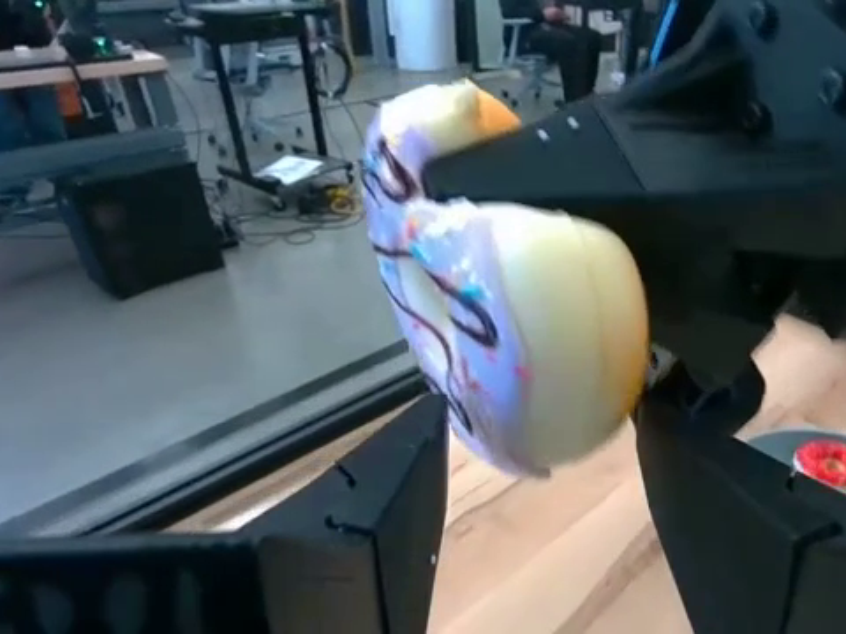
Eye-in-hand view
**From the wrist camera view, how far is the teal plate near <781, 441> from the fingertips in centimetres? Roughly is fine. Number only.**
39

**Compute the lateral displacement of the red donut near <829, 458> from the center of the fingertips. Answer in centimetres. Roughly is fine. Number only. Count right as positive.**
23

**how far do the fingers have to go forward to get to the red donut near <829, 458>
Answer in centimetres. Roughly is fine. Number only.**
26

**Seen from my wrist camera, is the red donut near <829, 458> above or below my line, and how far in centimetres? Roughly is fine. Number only. Count up as positive.**
-18

